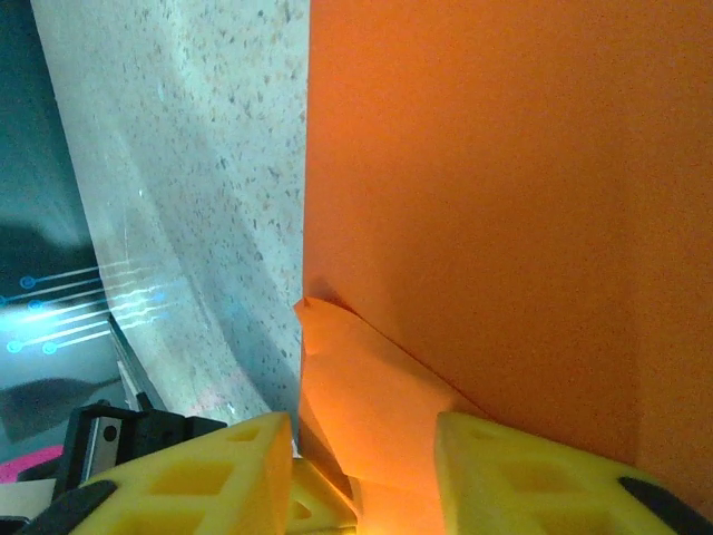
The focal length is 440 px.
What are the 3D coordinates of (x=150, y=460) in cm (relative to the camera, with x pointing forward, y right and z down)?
(7.1, -3.4, 3.1)

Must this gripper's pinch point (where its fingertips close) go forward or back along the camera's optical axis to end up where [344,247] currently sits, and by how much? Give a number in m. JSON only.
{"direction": "forward", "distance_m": 0.020}

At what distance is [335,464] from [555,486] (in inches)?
3.55

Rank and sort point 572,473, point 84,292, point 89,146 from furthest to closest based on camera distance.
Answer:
1. point 84,292
2. point 89,146
3. point 572,473

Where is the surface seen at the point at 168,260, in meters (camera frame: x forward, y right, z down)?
(0.271, -0.118, -0.007)

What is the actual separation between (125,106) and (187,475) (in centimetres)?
26.0

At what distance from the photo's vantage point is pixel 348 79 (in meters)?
0.096

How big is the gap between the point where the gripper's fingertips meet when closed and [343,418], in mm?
40

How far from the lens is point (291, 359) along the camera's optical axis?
158 millimetres

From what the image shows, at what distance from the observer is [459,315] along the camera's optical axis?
0.286 feet

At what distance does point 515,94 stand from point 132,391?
71.7 cm

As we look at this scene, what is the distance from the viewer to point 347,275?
115mm

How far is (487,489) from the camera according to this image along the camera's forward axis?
0.062 meters

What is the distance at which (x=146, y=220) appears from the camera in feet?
0.961

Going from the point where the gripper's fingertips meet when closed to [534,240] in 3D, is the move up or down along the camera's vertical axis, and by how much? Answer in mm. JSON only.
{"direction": "up", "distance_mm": 40}

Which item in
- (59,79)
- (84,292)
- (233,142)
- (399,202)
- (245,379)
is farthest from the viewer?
(84,292)

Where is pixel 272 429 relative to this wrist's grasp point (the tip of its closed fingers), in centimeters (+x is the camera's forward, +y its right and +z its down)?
(-1.2, -1.7, -0.5)

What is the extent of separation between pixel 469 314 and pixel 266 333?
0.342 ft

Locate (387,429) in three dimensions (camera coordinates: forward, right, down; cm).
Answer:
(11.5, 0.8, 4.2)

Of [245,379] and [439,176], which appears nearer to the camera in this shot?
[439,176]

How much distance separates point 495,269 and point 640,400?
2.9 cm

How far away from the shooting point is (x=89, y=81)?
0.340 meters

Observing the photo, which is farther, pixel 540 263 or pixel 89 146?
pixel 89 146

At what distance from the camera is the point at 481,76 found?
7.0cm

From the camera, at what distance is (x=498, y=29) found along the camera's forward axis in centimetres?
6.6

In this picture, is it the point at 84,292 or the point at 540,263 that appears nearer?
the point at 540,263

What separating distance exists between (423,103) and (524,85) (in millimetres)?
21
